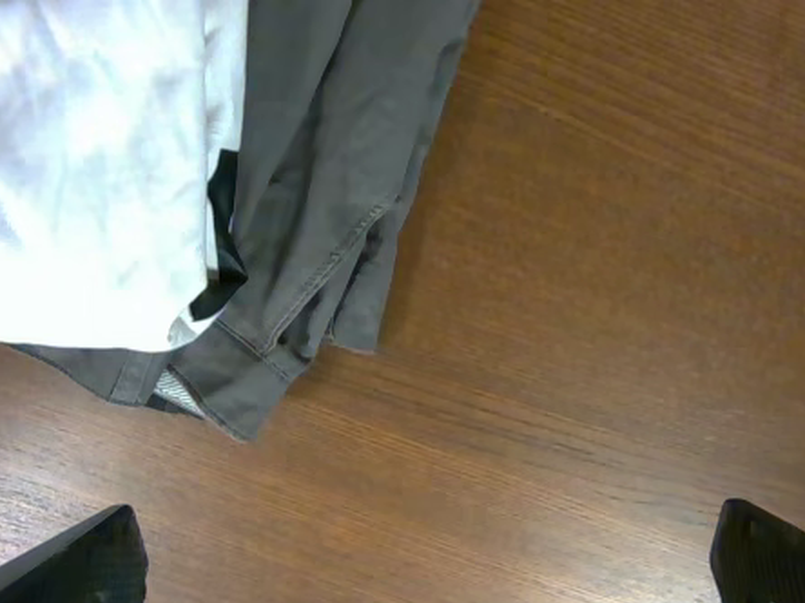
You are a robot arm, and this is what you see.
(1) Please state the horizontal and vertical adjustment that aligns the gripper's axis with the white garment @ x=46, y=109.
Solution: 13.4 cm to the left, 5.1 cm up
(2) Please state the horizontal and vertical adjustment that aligns the gripper's axis with the plain grey garment @ x=352, y=62.
Solution: 3.3 cm to the left, 6.4 cm up
(3) How far past the fingertips, in the pointing direction, is the plain grey garment @ x=352, y=62?
Solution: 19.7 cm
